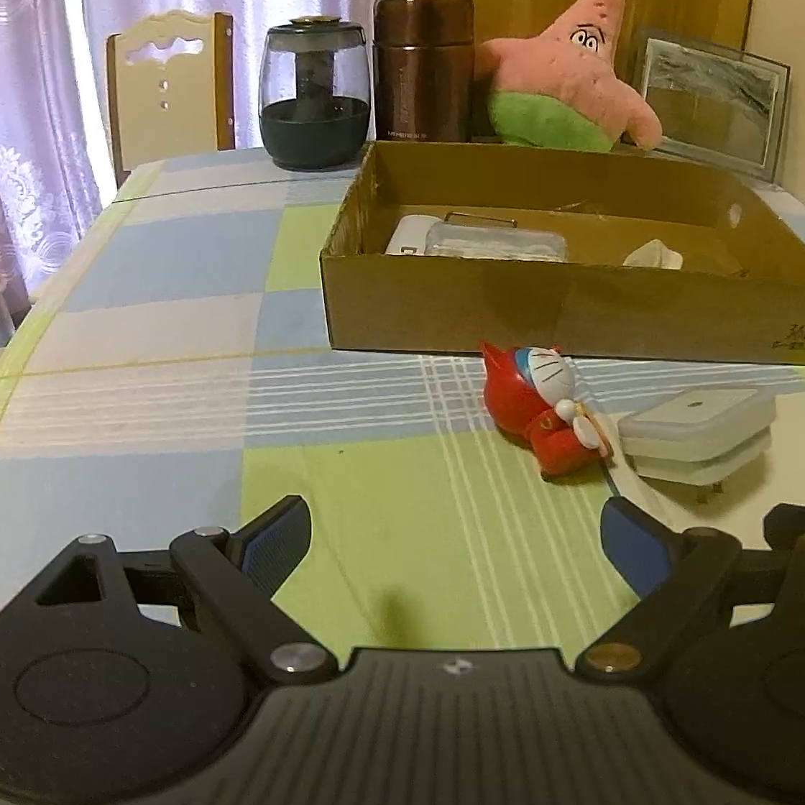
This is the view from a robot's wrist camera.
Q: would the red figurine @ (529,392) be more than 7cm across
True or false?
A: False.
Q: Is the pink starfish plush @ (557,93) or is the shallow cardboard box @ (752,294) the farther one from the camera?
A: pink starfish plush
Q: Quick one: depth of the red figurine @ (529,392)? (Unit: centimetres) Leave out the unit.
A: 24.3
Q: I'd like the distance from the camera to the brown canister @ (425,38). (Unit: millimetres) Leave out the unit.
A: 470
